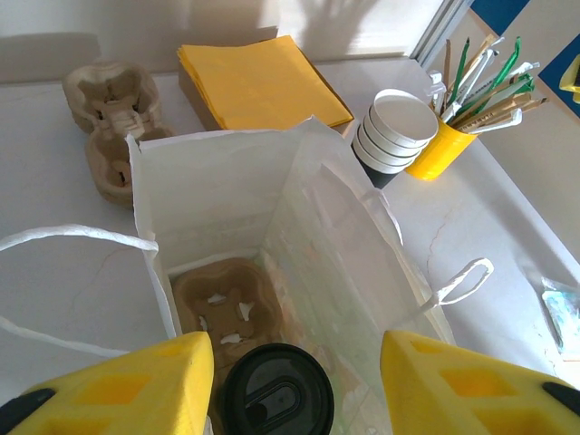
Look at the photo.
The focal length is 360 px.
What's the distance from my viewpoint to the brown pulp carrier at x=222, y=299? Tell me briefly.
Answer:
Depth: 41.6 cm.
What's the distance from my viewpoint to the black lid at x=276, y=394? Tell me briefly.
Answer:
Depth: 26.8 cm.
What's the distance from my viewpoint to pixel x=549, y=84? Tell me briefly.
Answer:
Depth: 63.6 cm.
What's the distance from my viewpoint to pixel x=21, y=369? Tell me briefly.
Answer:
Depth: 33.6 cm.
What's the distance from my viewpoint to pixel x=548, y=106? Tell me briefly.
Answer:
Depth: 64.5 cm.
